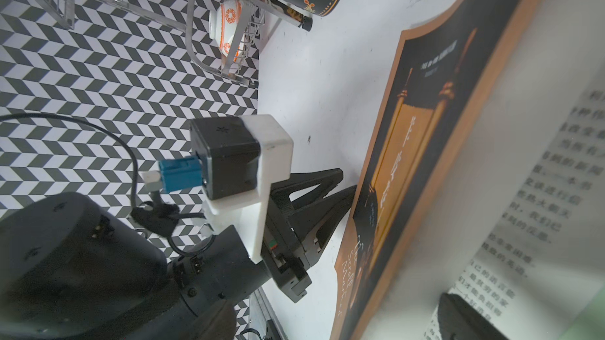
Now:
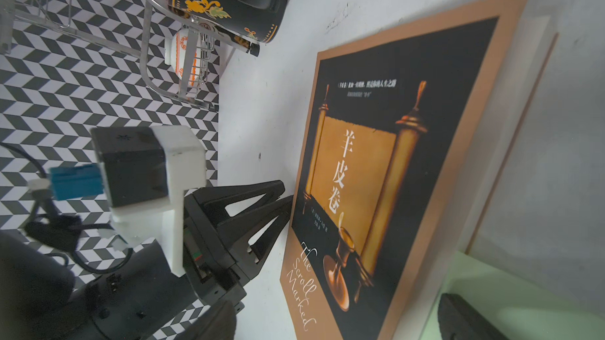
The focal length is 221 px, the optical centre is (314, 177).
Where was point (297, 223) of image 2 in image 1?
[358, 215]
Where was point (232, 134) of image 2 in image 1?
[275, 113]
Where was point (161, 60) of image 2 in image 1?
[205, 34]
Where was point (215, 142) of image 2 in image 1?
hidden
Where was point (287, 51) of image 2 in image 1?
[351, 26]
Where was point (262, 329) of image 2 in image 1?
[306, 306]
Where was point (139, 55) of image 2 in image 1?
[185, 29]
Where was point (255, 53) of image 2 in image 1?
[307, 28]
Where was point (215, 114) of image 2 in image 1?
[254, 90]
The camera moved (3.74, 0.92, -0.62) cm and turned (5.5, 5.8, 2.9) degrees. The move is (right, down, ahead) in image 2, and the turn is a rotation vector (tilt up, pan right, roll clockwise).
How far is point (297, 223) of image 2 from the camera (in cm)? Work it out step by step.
Match in image 1: (358, 215)
Lens distortion: small
Corrected for the turn = (358, 215) rotated by (-5.5, -5.8, -2.9) degrees = (338, 235)
Disparity in x = 338 - 297 = 41 px
Pixels from centre = 338 - 314 = 24 px
Depth = (focal length * move right - pixels from centre * move ahead) / disparity = (221 * 3.74 - 24 * (-0.62)) / 41 = (826.54 - (-14.88)) / 41 = 841.42 / 41 = 20.5 cm
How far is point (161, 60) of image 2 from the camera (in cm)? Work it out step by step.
Match in image 1: (205, 34)
Lens distortion: small, but non-square pixels can throw off triangulation
Depth by eye ≈ 54.7 cm
